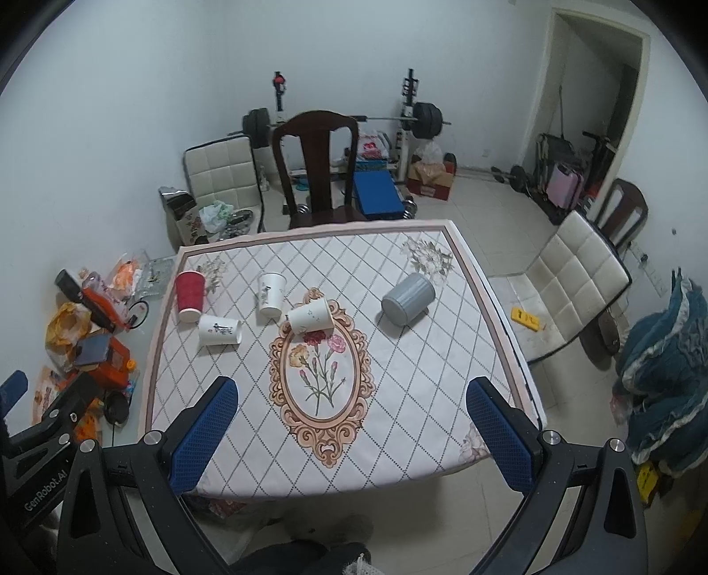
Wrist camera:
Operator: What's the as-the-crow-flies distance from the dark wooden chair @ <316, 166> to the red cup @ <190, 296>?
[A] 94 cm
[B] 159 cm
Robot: A
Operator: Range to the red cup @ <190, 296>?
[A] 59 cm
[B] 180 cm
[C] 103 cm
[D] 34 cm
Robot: A
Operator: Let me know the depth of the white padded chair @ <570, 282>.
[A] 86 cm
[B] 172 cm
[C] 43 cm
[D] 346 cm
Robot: A
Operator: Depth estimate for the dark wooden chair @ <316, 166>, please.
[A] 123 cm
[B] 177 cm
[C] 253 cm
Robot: A
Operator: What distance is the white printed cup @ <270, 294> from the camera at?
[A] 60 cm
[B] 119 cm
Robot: A
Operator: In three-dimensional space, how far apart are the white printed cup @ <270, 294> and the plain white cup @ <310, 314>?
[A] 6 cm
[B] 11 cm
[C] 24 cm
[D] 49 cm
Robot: B
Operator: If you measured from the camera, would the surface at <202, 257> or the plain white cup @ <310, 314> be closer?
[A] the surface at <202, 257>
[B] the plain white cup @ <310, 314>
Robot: B
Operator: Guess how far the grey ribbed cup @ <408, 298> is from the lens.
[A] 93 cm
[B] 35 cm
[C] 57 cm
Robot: C
